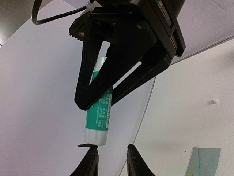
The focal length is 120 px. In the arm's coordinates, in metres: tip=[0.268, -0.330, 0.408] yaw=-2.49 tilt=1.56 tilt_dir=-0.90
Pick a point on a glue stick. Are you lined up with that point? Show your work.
Glue stick: at (97, 126)
Where the gripper would land if lowered vertically: (113, 150)
Offset right in the image ≈ 0.009 m (measured in the arm's xy plane; from this camera angle, the point appears left of the landing spot)
Offset up in the image ≈ 0.007 m
Image right, in the arm's axes = (cos(yaw), sin(yaw)) = (cos(-2.49), sin(-2.49)) = (-0.795, -0.606)
Image up, in the arm's axes = (-sin(yaw), cos(yaw)) = (0.606, -0.795)
Move = offset right · image right + offset up · image up = 0.009 · (-0.795, -0.606) + 0.007 · (0.606, -0.795) = (-0.003, -0.011) m
Target = tip + move = (0.268, -0.330) + (-0.003, -0.011) = (0.265, -0.341) m
Length of the move = √((-0.003)² + (-0.011)²) = 0.011 m
Lined up (within 0.02 m)? 0.011 < 0.02, so yes
